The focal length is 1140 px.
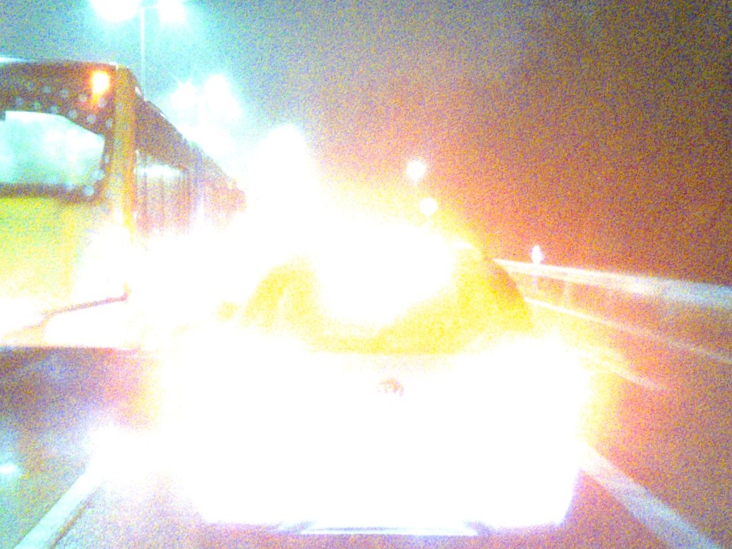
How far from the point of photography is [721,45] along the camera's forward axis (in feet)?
78.8

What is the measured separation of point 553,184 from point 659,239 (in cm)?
1878

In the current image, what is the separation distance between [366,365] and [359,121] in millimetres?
963

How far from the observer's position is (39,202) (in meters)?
10.7

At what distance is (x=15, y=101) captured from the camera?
10582 millimetres

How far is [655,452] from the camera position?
830 cm

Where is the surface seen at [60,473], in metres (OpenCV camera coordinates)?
(-2.85, 1.77, 10.64)

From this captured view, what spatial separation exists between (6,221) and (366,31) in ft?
23.0

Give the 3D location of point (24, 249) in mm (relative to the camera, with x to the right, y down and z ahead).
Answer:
(-3207, -226, 10641)

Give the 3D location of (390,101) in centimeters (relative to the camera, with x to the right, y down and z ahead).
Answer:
(10, -71, 486)

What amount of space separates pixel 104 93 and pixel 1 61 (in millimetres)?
1022

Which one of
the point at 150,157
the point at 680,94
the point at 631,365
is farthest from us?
the point at 680,94

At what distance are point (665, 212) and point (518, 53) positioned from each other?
718 inches

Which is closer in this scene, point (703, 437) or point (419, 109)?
point (419, 109)

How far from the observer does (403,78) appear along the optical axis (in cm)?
489

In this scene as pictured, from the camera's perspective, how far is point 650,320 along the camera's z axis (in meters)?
20.7

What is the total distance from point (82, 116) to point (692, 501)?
21.7 ft

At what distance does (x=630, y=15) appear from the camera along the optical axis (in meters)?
26.4

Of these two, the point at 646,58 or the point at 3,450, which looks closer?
the point at 3,450

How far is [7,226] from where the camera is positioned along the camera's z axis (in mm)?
10625

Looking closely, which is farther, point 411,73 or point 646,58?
point 646,58

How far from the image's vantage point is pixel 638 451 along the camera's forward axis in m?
8.31

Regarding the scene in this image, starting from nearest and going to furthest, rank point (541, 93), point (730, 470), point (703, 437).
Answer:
point (730, 470) → point (703, 437) → point (541, 93)
